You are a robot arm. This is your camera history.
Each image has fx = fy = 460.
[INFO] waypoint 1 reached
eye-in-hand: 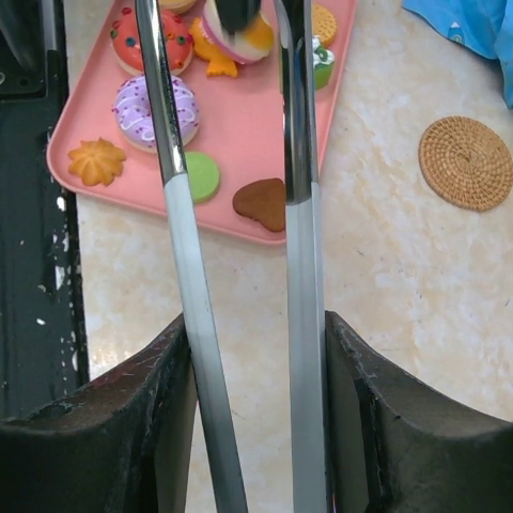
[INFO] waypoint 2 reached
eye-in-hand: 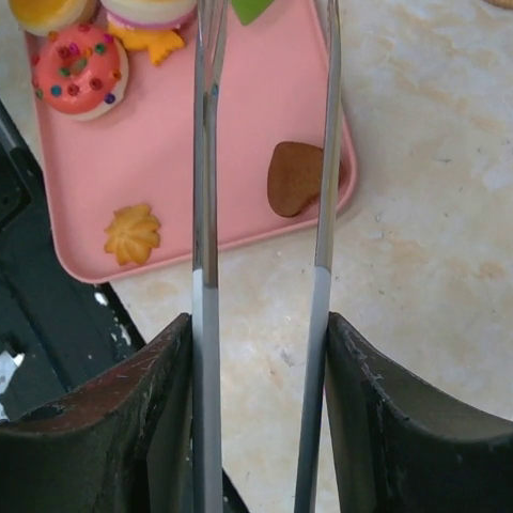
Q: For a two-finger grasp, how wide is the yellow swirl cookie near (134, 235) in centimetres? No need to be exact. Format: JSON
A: {"estimate_cm": 4}
